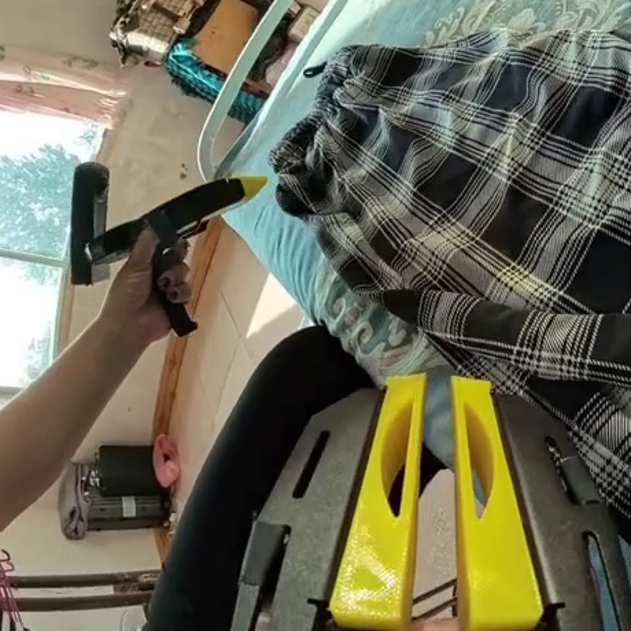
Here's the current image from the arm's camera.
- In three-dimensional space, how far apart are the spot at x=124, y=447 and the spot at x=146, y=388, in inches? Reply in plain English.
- The distance of the spot at x=124, y=447 from the spot at x=146, y=388 is about 27.8 in.
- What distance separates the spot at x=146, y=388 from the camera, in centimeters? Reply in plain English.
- Measured from the camera, the spot at x=146, y=388 is 350.3 cm away.
